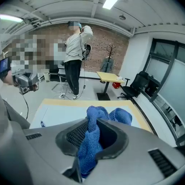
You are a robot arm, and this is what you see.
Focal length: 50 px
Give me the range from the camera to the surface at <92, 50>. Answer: About 2.10 m.
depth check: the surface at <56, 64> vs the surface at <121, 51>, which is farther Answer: The surface at <121, 51>.
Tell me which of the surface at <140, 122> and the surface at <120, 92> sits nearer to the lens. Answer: The surface at <140, 122>.
